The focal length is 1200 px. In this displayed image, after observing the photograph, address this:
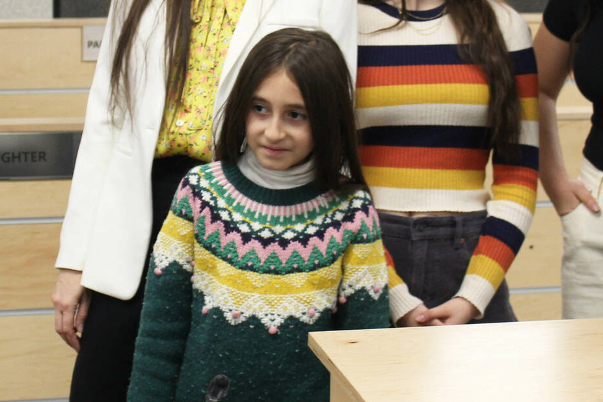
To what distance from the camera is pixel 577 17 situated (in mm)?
2165

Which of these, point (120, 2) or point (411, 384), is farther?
point (120, 2)

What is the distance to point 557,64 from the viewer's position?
2.25m

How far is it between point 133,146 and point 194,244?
0.23 meters

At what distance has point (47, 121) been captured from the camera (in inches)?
94.6

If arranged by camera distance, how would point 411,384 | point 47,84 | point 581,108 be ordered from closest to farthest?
point 411,384 < point 581,108 < point 47,84

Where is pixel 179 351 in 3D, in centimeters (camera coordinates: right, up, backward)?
(-17, -21, -171)

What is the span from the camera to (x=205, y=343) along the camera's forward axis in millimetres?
1679

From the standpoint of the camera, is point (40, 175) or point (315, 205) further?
point (40, 175)

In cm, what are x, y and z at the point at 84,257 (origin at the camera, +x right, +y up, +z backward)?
(-34, -9, -189)

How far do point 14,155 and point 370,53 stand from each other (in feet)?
2.74

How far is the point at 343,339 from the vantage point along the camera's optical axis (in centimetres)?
139

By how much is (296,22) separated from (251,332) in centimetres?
48

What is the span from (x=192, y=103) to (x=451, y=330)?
0.61 m

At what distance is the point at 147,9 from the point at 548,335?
837 millimetres

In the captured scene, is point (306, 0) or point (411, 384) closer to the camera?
point (411, 384)

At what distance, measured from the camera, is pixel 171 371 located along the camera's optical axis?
5.61 feet

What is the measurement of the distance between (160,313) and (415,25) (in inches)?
25.1

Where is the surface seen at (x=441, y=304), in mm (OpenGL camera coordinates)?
(217, -160, -1912)

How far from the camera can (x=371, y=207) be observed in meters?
1.72

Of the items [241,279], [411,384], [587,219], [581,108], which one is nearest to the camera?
[411,384]

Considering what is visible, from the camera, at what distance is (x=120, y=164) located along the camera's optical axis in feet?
6.04

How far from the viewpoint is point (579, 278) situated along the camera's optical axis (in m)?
2.16
